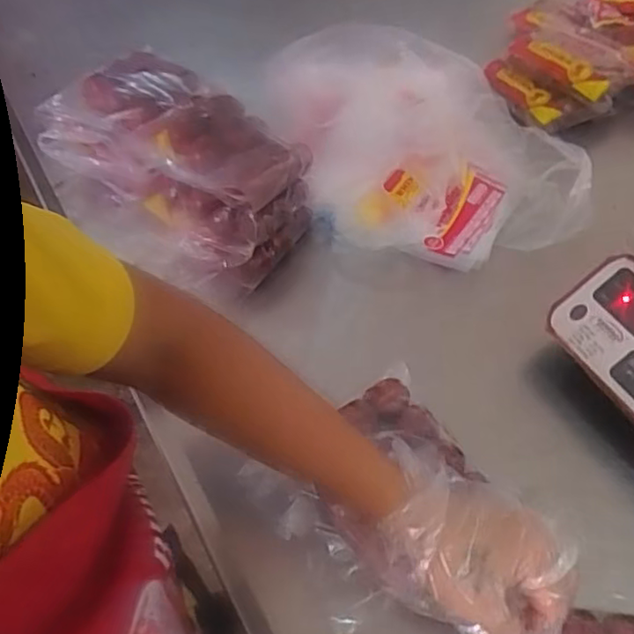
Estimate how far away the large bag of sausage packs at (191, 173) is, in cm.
62.7
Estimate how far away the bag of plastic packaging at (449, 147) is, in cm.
67.6
